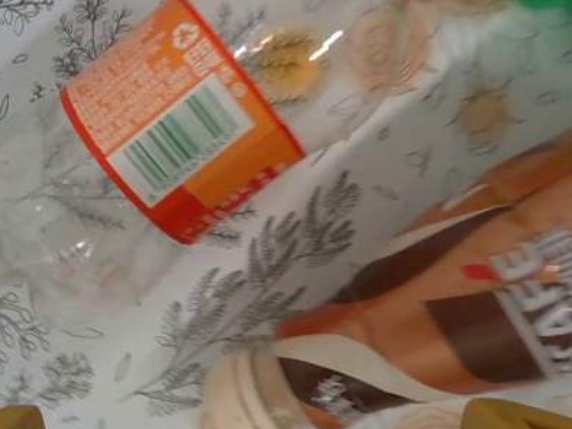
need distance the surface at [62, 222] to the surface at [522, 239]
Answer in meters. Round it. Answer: 0.15 meters.
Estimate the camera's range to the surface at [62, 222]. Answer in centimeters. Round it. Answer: 20 centimeters.
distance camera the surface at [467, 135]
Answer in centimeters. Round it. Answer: 19 centimeters.
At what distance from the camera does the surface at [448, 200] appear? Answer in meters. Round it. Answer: 0.16 meters.
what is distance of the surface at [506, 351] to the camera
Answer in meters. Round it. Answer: 0.14 meters.
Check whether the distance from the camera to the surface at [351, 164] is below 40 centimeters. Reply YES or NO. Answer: YES.
